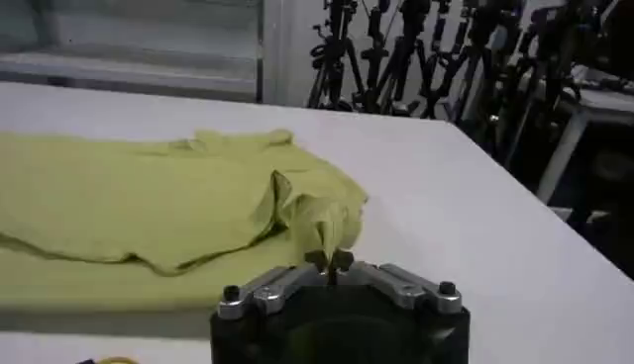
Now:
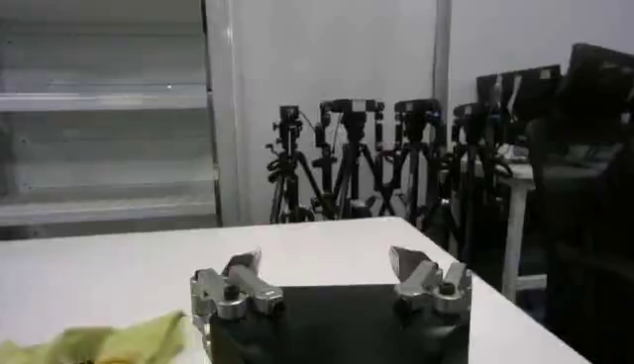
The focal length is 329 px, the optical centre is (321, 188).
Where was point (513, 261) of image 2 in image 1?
[545, 191]
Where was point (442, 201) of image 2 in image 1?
[491, 117]
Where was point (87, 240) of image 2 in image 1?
[136, 99]
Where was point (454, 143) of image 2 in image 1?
[520, 55]
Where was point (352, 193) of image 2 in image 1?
[396, 93]
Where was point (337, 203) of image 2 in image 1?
[378, 102]
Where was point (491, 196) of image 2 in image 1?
[547, 119]
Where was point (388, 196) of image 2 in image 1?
[433, 103]
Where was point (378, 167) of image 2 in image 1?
[430, 70]
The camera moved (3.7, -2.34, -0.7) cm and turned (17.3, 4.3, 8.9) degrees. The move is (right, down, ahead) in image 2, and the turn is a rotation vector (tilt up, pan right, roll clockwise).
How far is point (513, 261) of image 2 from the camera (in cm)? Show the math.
Match in image 1: (545, 191)
Lens distortion: small
Corrected for the turn = (545, 191) rotated by (-17.3, -4.3, -8.9) degrees = (523, 257)
Disparity in x = 523 - 513 = 10 px
Pixels from centre = 523 - 321 = 202 px
Depth = (focal length * move right - pixels from centre * move ahead) / disparity = (329 * 3.7 - 202 * (-0.7)) / 10 = (1217.3 - (-141.4)) / 10 = 1358.7 / 10 = 135.9 cm
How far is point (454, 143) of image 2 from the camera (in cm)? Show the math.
Match in image 1: (520, 55)
Lens distortion: small
Corrected for the turn = (520, 55) rotated by (-17.3, -4.3, -8.9) degrees = (461, 140)
Disparity in x = 461 - 454 = 7 px, too small to triangulate
Estimated depth ~ 163.1 cm
